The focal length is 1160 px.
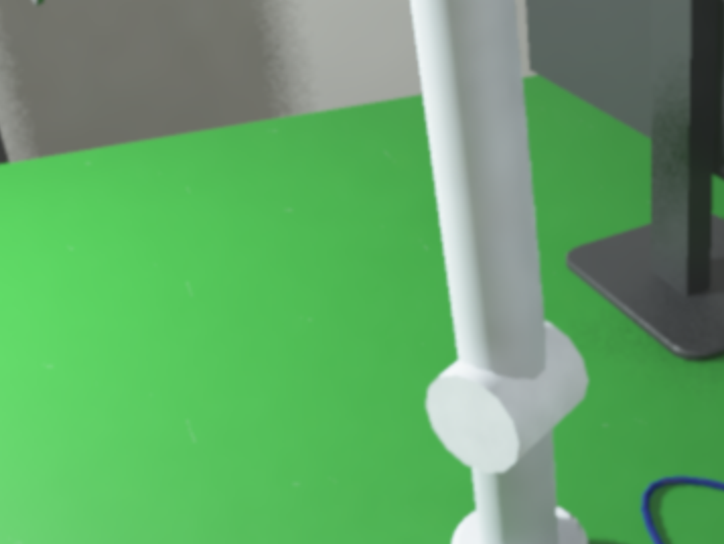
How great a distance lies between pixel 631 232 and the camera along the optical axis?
113.8 cm

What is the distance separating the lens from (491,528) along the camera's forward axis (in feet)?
2.366

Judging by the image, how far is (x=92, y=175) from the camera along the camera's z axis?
1463mm

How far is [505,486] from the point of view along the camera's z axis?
697mm

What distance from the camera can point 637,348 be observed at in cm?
98.2

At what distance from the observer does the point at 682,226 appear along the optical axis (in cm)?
99.7

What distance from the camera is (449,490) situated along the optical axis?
2.801ft

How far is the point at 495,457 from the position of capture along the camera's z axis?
2.196 feet

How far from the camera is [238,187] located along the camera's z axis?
137.5 centimetres
